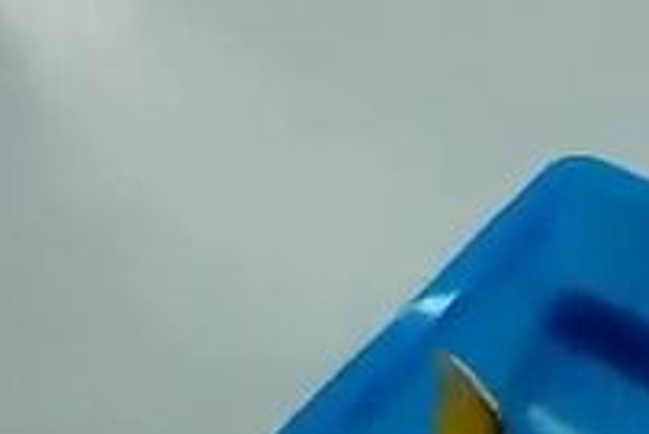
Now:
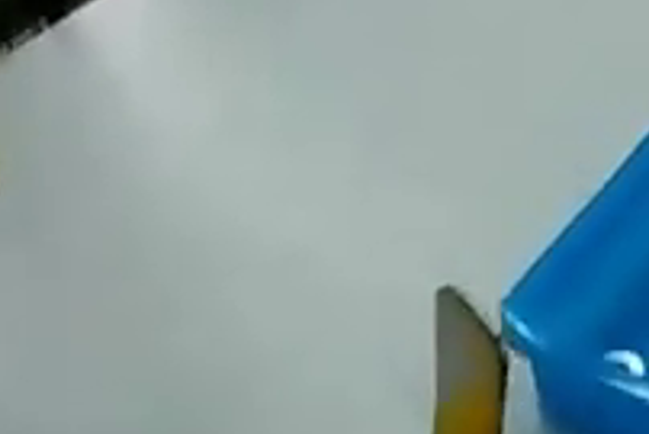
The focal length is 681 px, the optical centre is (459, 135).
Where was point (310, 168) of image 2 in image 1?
[156, 198]
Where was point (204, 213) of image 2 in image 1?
[46, 243]
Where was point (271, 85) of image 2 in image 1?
[139, 93]
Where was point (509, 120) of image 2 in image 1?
[377, 152]
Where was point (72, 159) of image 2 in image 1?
out of view
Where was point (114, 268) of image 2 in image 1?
out of view
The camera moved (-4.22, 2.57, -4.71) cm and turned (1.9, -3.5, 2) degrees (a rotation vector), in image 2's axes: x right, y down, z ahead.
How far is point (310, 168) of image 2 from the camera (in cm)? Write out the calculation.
Match in image 1: (156, 198)
Lens distortion: too large to triangulate
Depth ≈ 33.9 cm
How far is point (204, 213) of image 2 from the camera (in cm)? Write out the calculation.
Match in image 1: (46, 243)
Lens distortion: too large to triangulate
Depth ≈ 32.5 cm
